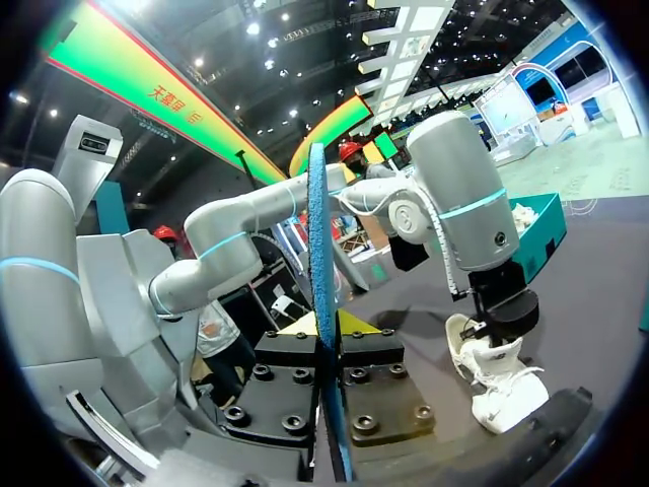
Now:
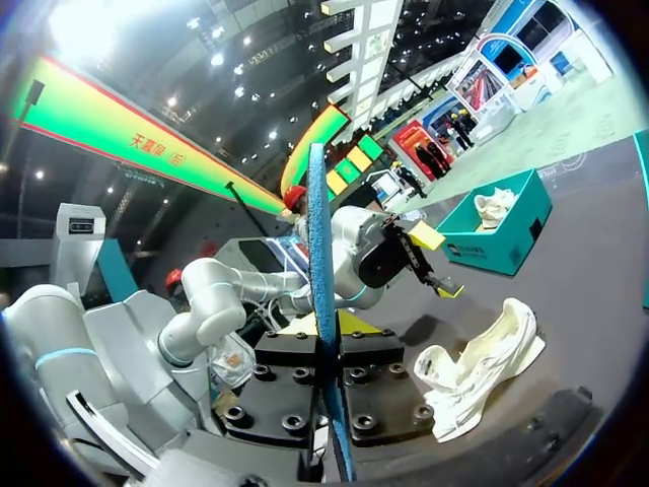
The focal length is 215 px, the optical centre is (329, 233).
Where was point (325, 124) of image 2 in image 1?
[346, 113]
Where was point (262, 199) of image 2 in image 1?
[269, 174]
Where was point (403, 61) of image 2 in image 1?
[436, 69]
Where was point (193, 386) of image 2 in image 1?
[178, 345]
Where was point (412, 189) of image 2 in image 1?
hidden
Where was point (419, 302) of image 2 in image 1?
[425, 297]
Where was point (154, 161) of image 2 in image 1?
[171, 116]
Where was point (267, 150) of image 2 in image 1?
[284, 127]
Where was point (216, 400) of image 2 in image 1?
[193, 365]
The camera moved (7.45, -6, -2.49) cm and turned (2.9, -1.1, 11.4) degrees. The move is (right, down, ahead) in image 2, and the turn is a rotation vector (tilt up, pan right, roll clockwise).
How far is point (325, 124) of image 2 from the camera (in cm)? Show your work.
In image 1: (346, 113)
Lens distortion: too large to triangulate
Depth ≈ 681.6 cm
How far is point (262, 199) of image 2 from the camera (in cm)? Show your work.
In image 1: (269, 174)
Lens distortion: small
Without the rotation = (269, 174) rotated by (-2.9, 1.1, -11.4) degrees = (265, 198)
Shift in x = 265 - 262 = 3 px, too small to triangulate
Depth ≈ 745.2 cm
